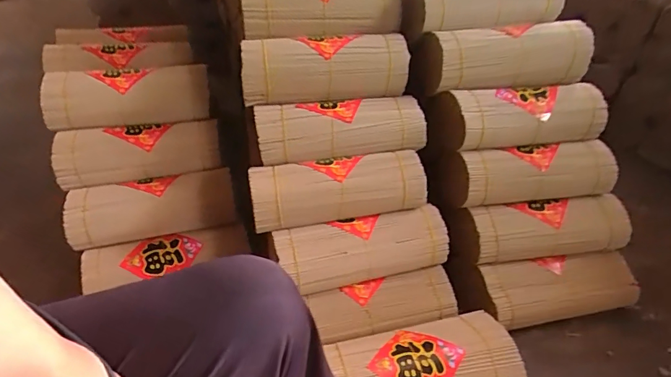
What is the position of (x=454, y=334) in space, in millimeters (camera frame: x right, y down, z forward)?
(204, 251, 702)

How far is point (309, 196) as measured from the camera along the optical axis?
0.750 metres

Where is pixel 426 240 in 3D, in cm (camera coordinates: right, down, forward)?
(17.3, 9.9, 77.9)

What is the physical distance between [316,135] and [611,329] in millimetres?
707

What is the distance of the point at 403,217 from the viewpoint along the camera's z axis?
2.573 feet

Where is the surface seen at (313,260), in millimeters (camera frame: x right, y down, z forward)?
(-39, 127, 720)

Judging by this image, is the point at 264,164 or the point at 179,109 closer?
the point at 264,164

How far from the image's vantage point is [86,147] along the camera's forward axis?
836 millimetres

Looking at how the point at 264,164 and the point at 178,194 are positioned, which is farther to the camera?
the point at 178,194

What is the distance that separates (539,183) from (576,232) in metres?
0.121

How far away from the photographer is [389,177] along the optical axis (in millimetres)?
765

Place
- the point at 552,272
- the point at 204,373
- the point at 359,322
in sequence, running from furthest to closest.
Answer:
the point at 552,272
the point at 359,322
the point at 204,373

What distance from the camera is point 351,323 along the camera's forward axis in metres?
0.732

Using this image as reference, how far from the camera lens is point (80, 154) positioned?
831 millimetres

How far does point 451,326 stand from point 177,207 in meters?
0.595

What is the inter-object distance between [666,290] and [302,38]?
3.537 ft

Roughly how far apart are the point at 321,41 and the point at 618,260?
0.759m

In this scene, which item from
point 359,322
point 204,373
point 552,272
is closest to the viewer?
point 204,373

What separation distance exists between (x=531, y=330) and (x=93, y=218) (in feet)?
2.948

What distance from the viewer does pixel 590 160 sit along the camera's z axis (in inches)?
32.26

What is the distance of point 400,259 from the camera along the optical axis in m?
0.759

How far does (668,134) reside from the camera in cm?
133.8
